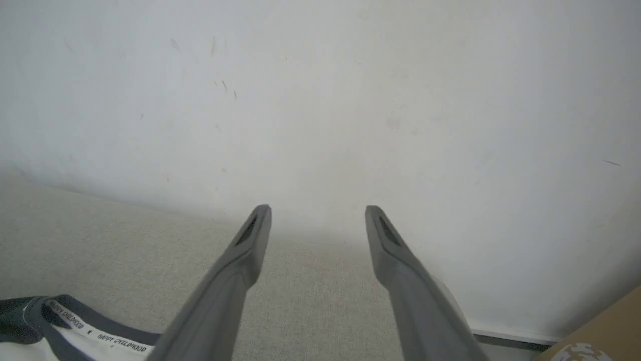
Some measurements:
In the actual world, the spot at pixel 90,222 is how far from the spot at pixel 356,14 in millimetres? 488 millimetres.
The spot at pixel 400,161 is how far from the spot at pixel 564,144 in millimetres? 251 millimetres.
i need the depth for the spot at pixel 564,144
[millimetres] 371 millimetres.
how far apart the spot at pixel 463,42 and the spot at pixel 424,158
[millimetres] 177 millimetres.
